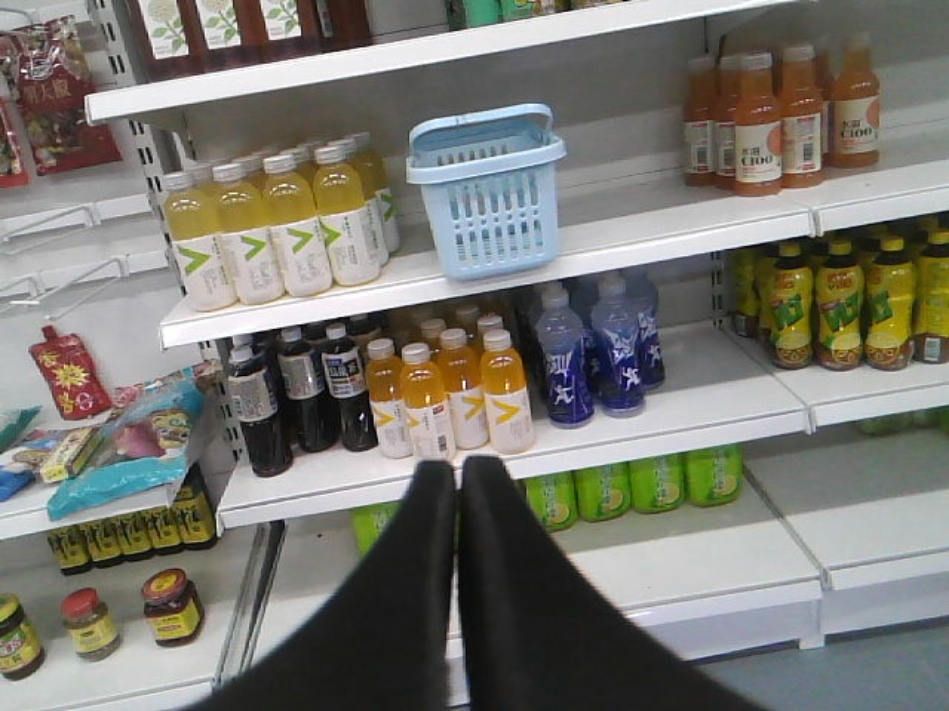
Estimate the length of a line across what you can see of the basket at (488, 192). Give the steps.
Actual span ≈ 15.9 cm
Edges: (424, 204), (553, 182)
Apparent span = √((553 − 424)² + (204 − 182)²) = 131 px
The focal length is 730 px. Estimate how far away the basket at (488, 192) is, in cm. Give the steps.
Distance from the camera = focal length × actual span ÷ apparent span = 730 × 15.9 ÷ 131 = 88.6 cm
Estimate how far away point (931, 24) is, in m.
1.228
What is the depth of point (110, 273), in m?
1.269
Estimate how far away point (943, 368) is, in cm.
110.7
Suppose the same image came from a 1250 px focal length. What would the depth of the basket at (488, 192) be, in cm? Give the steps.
Distance from the camera = focal length × actual span ÷ apparent span = 1250 × 15.9 ÷ 131 = 151.7 cm
